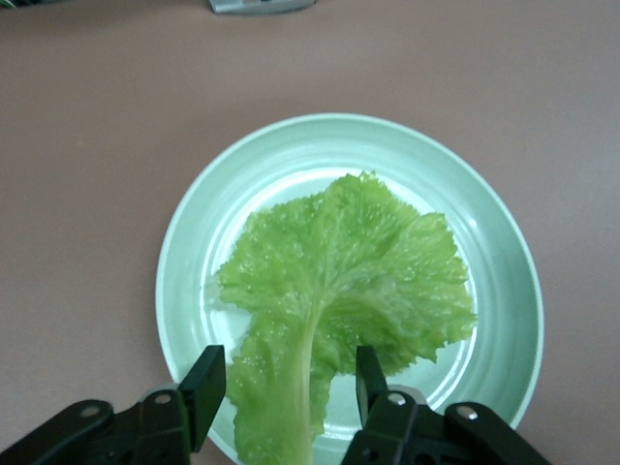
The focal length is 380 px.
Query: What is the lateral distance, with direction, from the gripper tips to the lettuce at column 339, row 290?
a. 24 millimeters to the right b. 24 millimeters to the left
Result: a
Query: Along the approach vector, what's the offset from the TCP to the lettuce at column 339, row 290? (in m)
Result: 0.027 meters
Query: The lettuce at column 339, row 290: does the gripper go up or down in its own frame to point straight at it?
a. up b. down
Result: a
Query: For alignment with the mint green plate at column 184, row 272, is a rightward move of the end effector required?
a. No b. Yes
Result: a
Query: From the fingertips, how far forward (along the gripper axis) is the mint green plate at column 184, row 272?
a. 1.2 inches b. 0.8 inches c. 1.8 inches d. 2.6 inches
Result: b
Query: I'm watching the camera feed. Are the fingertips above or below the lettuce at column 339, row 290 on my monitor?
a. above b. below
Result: b
